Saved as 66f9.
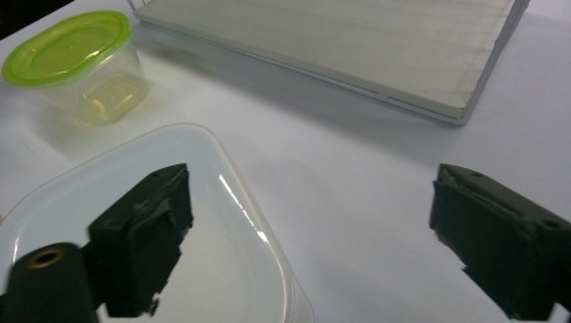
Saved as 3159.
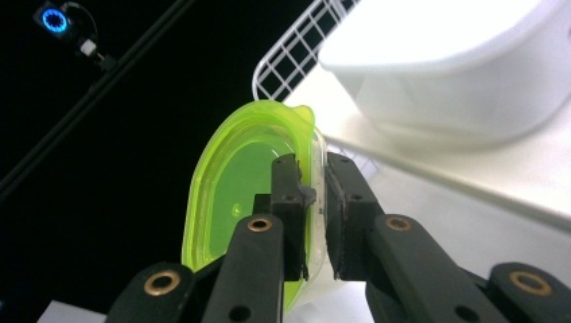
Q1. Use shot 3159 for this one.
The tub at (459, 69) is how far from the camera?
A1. About 116 millimeters.

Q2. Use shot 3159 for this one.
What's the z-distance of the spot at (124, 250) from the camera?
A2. About 1124 millimeters.

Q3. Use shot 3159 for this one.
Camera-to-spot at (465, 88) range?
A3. Somewhere near 124 millimeters.

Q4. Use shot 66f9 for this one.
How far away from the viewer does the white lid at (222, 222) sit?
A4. Maybe 192 millimeters.

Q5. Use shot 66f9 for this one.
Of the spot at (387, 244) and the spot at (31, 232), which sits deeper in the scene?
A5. the spot at (31, 232)

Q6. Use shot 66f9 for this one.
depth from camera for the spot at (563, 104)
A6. Its depth is about 197 millimeters.

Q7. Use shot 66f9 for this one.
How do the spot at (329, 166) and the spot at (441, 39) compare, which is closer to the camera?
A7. the spot at (329, 166)

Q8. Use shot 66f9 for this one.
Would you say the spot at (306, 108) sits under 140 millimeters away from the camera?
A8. No.

